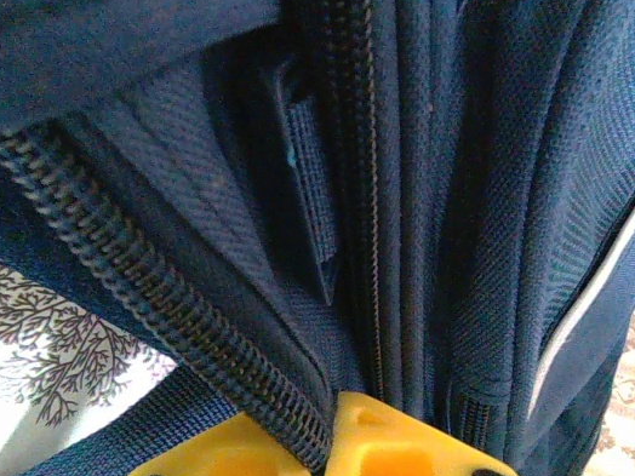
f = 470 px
Tell me if the spot at pixel (430, 436) is nearer to the camera than 14 centimeters.
Yes.

Tell me if the spot at pixel (341, 305) is nearer to the camera than 10 centimeters.
Yes.

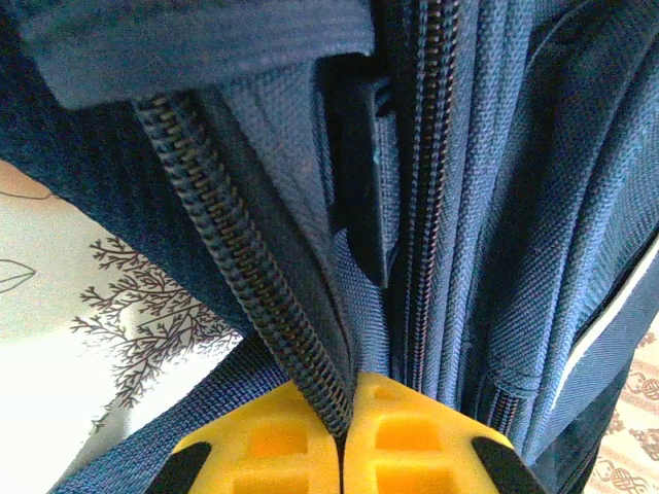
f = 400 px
Tell me if the spot at pixel (401, 39) is nearer to the camera than 14 centimeters.
Yes.

Tell me if the spot at pixel (617, 451) is nearer to the camera than 100 centimeters.
Yes.

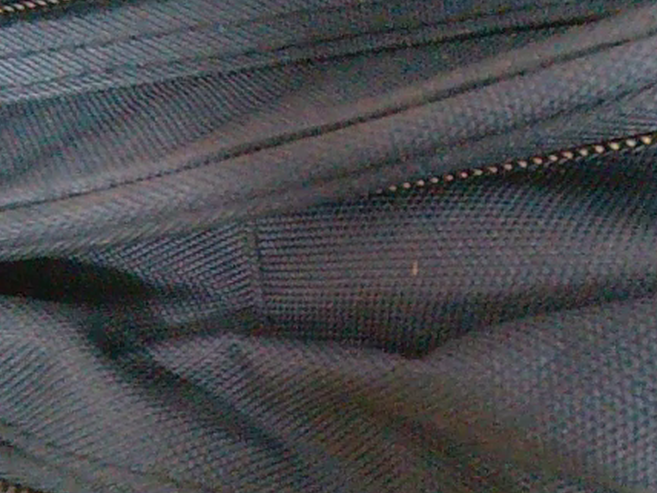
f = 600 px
Tell me if the spot at pixel (356, 175) is nearer to the camera than 15 centimeters.
Yes.

Tell me if the spot at pixel (204, 263) is nearer to the camera than 28 centimeters.
Yes.

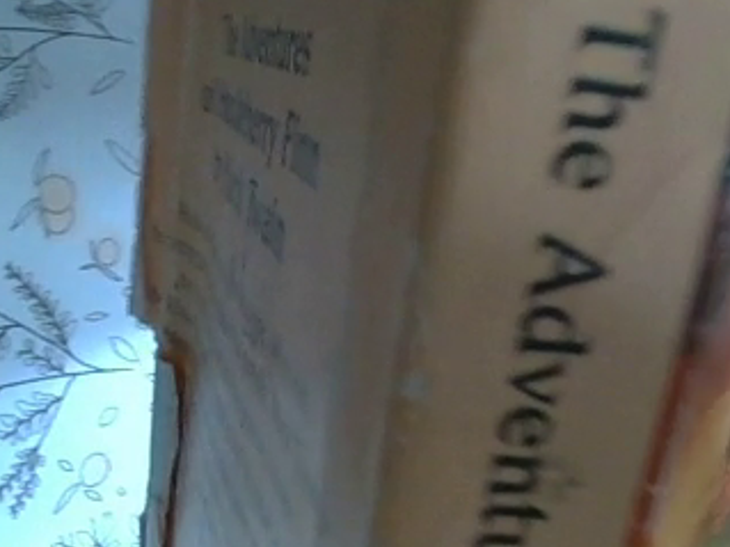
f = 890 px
Tell me if the spot at pixel (28, 232) is nearer to the camera than 38 centimeters.
Yes.

Tell me if the spot at pixel (56, 163) is nearer to the camera than 9 centimeters.
No.

